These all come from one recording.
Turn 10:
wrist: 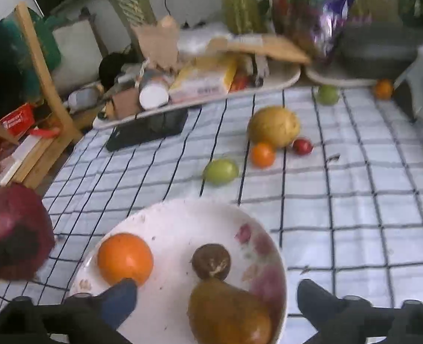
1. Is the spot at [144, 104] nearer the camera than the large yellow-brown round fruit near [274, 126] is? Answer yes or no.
No
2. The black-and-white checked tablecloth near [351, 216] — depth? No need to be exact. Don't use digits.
Nine inches
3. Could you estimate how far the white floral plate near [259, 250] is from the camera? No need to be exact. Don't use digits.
Eight inches
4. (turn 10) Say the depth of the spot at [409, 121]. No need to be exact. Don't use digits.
Twelve inches
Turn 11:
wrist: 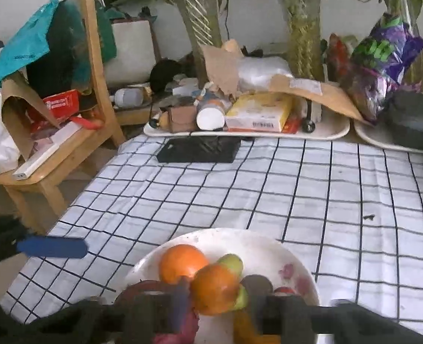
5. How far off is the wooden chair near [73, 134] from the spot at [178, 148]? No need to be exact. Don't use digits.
Twenty inches
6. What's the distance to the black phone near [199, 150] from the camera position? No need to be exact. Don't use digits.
Twenty inches
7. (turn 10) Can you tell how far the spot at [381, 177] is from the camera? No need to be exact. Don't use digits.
Ten inches
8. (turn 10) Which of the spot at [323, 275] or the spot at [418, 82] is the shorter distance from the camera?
The spot at [323, 275]
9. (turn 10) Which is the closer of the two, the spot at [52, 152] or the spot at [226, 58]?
The spot at [226, 58]
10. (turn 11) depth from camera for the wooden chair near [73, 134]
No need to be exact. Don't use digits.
Thirty-three inches
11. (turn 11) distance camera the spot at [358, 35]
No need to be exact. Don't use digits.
Thirty-two inches
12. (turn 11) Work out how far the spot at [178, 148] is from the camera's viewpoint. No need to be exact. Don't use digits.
Twenty inches
